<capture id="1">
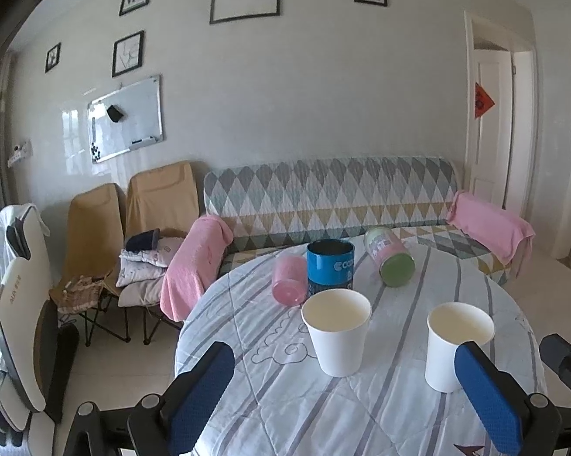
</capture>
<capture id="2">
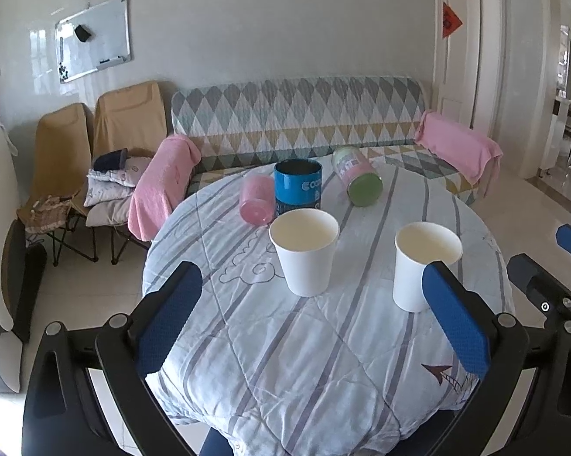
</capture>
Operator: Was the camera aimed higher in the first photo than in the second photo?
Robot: yes
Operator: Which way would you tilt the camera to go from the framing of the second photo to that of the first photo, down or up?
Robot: up
